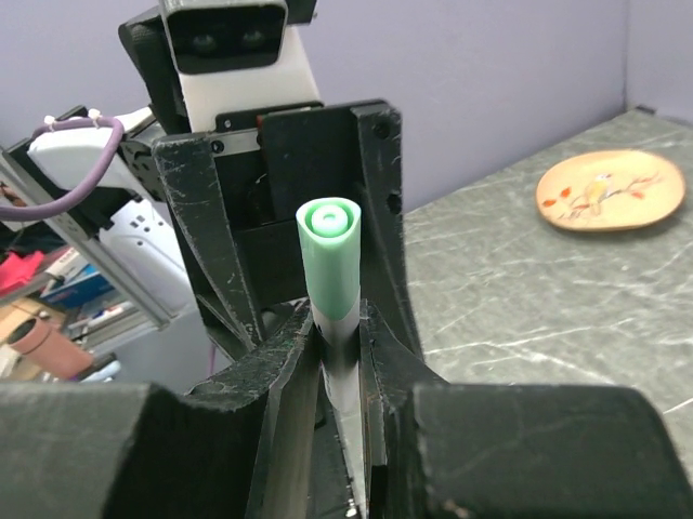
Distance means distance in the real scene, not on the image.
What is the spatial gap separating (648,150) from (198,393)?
0.85 meters

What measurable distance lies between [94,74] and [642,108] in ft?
3.13

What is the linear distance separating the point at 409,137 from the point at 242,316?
0.67 m

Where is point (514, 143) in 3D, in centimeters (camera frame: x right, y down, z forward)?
(31.6, -22.6, 83.8)

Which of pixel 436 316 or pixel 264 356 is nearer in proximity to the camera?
pixel 264 356

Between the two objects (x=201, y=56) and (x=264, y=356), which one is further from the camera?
(x=201, y=56)

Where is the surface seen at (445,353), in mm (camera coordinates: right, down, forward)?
(122, 128, 571)

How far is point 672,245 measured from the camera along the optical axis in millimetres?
563

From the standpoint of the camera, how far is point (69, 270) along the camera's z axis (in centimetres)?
98.3

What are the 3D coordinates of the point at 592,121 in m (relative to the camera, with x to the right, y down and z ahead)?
(0.482, -0.275, 0.853)

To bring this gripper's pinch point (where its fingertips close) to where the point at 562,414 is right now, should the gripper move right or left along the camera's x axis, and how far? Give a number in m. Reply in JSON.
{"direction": "right", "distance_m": 0.021}

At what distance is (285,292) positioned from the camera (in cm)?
21.9

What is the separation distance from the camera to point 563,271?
596 mm

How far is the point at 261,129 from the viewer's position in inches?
6.96

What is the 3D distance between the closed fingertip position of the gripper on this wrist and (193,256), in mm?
84

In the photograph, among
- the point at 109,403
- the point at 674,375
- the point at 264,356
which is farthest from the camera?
the point at 674,375

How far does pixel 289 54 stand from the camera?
0.18 metres

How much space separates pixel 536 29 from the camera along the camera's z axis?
0.72m

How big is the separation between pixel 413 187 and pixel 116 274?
1.884 feet

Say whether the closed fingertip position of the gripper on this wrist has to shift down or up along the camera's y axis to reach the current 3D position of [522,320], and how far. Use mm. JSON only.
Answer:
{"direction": "down", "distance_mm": 65}

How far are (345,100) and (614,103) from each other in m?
0.55

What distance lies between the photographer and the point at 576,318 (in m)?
0.54

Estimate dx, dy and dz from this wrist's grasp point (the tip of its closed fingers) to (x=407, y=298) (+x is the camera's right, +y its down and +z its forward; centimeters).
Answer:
(2.8, -0.1, 3.5)

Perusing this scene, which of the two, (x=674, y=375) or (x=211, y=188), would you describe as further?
(x=674, y=375)

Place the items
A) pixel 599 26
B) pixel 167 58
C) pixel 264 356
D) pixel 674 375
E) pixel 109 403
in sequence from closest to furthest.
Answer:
1. pixel 109 403
2. pixel 264 356
3. pixel 167 58
4. pixel 674 375
5. pixel 599 26

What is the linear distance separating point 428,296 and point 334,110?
19.77 inches

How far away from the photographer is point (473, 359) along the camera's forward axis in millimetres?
548
